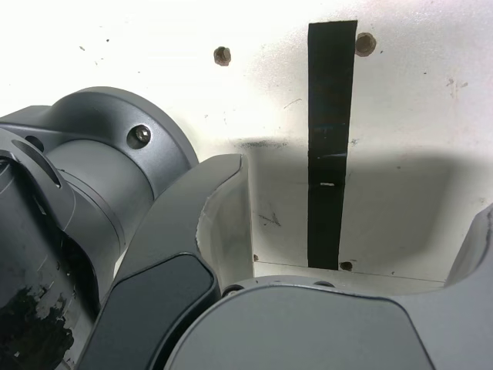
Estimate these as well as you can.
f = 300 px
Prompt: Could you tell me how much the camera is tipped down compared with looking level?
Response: 54 deg.

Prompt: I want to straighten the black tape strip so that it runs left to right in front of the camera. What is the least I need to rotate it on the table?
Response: 84 deg.

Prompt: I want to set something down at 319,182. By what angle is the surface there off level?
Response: 1 deg.

